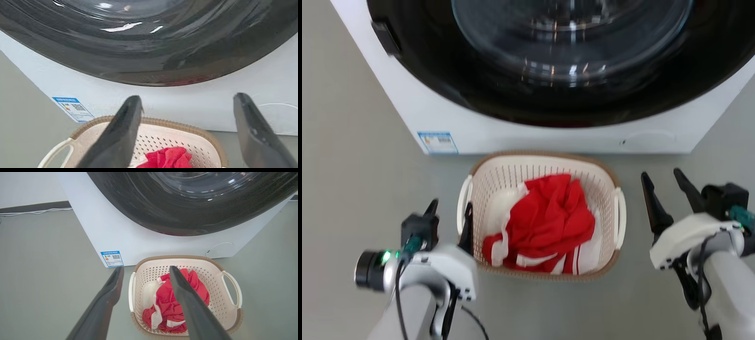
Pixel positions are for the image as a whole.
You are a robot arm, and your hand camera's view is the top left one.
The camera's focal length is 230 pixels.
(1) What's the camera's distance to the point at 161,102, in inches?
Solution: 16.7 in from the camera.
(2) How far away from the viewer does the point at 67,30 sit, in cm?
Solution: Depth: 32.3 cm.
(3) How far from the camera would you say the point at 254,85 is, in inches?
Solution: 13.1 in from the camera.
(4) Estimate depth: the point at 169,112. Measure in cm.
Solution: About 44.6 cm from the camera.
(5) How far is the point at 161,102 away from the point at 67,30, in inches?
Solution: Around 7.7 in.
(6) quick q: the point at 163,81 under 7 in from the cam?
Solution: No
